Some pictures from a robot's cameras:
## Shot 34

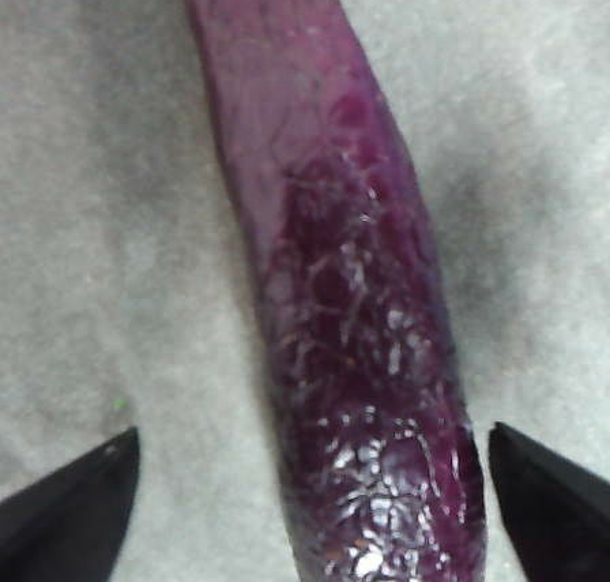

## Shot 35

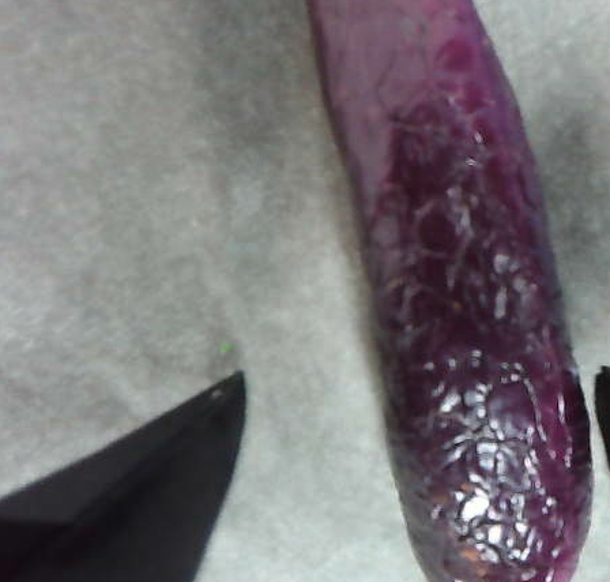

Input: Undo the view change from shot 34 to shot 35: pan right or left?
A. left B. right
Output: B. right
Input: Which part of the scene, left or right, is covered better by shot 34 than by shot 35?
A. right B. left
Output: A. right
